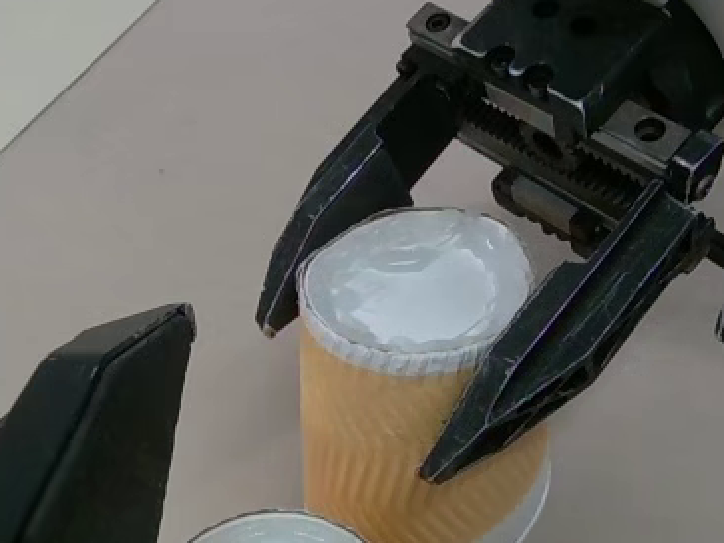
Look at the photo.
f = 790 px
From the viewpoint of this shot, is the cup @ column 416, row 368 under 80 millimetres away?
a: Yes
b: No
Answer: b: No
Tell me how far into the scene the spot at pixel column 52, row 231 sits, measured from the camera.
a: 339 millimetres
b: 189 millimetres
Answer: a: 339 millimetres
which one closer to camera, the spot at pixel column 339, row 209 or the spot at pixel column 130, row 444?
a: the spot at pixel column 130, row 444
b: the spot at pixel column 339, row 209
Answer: a: the spot at pixel column 130, row 444
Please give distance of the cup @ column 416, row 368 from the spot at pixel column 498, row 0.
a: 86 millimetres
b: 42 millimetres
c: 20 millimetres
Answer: a: 86 millimetres
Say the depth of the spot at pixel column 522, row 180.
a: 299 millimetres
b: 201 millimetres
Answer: b: 201 millimetres
